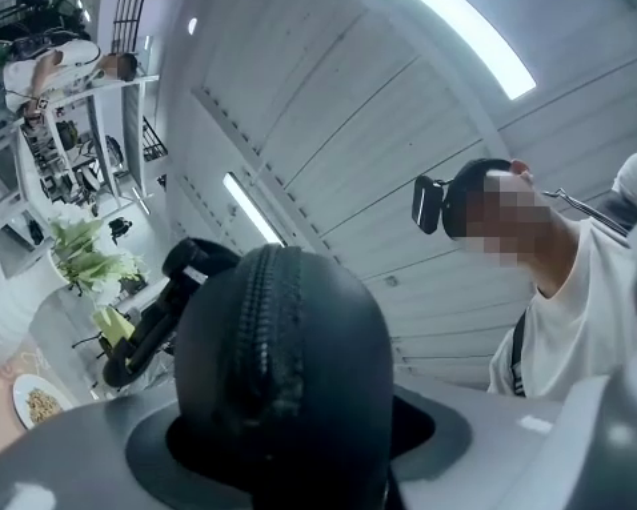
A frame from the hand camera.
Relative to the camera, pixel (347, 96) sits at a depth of 58 inches.
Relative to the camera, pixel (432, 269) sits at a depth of 75 inches.
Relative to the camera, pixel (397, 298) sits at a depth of 92 inches.
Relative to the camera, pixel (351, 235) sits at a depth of 88 inches.
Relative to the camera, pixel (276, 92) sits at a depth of 68 inches.
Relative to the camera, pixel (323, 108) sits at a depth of 65 inches.
